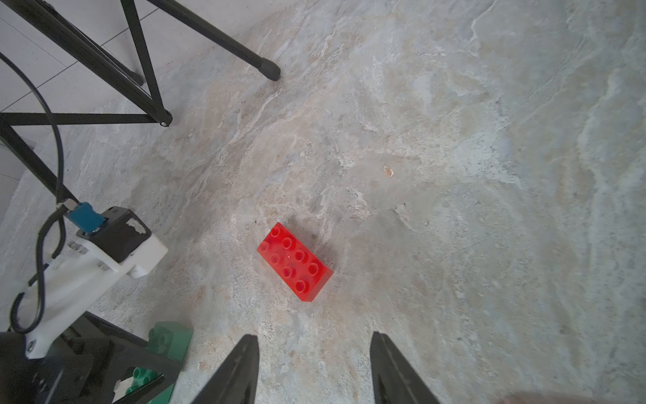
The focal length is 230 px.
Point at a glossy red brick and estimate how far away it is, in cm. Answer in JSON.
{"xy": [297, 265], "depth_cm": 19.0}
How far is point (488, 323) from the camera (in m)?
0.15
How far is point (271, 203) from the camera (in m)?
0.24
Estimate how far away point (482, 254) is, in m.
0.16
